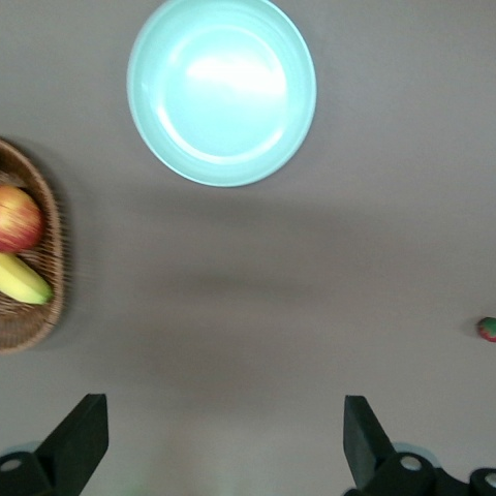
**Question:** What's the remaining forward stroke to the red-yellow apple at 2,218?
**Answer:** 10.2 in

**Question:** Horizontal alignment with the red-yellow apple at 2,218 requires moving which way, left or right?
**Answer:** Left

